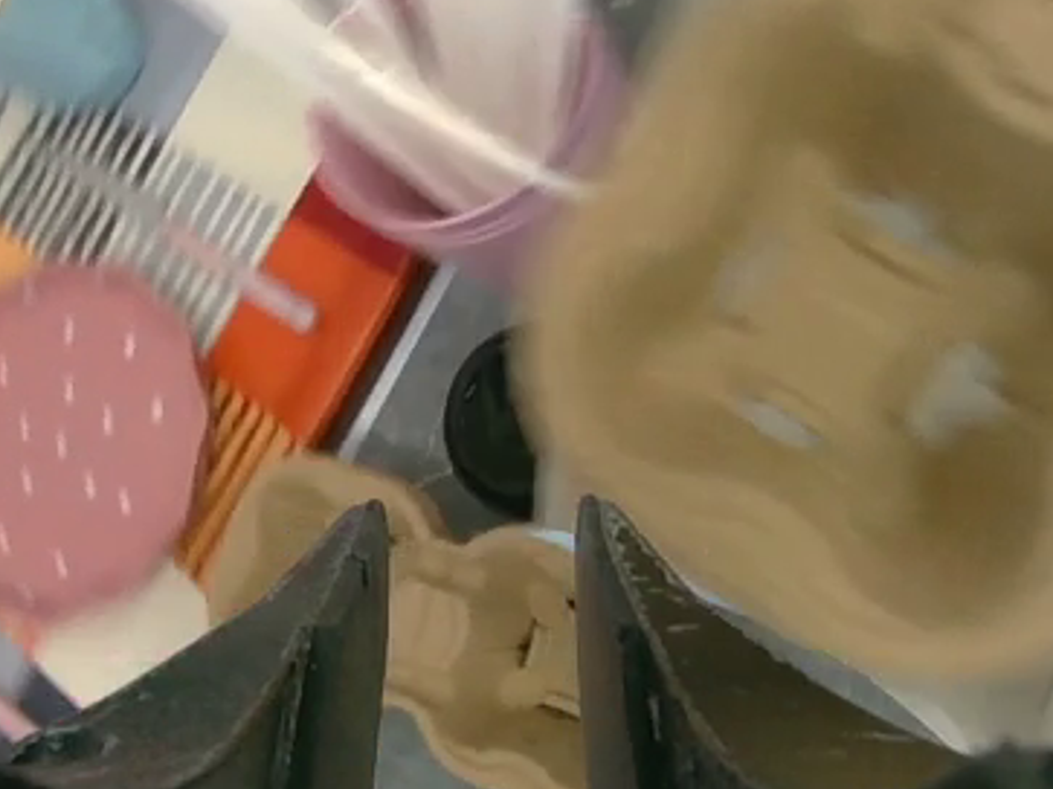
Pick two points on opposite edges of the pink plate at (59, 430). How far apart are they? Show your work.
True size ≈ 18.6 cm
Opposite edges: (62, 268), (62, 613)
Size in pixels = 613 - 268 = 345 px
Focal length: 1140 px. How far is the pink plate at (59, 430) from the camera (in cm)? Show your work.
Distance = focal length × true size / size in pixels = 1140 × 18.6 / 345 = 61.5 cm
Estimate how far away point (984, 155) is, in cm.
19.0
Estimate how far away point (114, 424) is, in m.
0.601
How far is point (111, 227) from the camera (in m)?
0.634
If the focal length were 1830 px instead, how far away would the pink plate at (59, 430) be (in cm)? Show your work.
Distance = focal length × true size / size in pixels = 1830 × 18.6 / 345 = 98.7 cm
